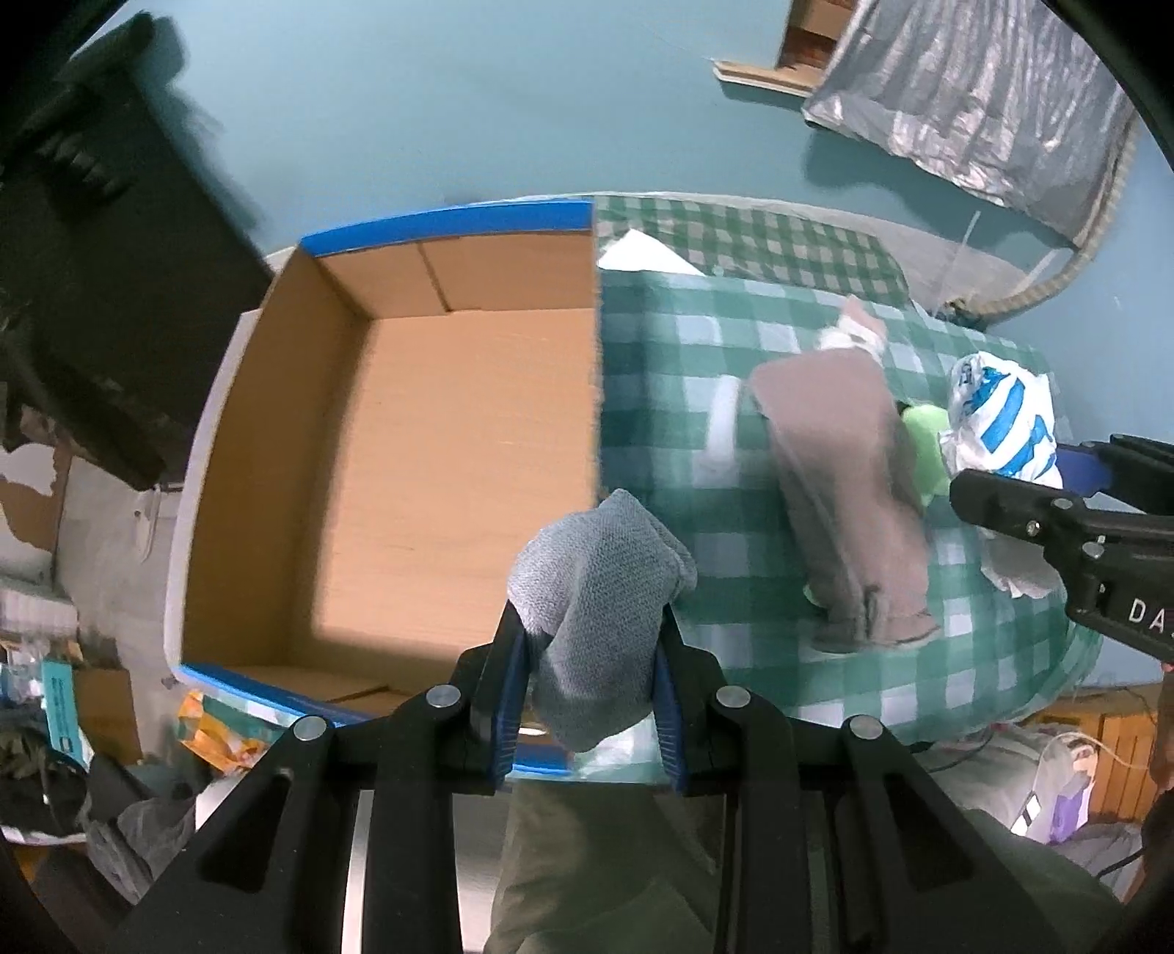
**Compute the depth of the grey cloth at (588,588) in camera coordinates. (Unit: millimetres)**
~94 millimeters

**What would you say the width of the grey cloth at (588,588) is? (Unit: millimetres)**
~42 millimeters

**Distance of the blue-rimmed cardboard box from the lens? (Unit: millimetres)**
~320 millimeters

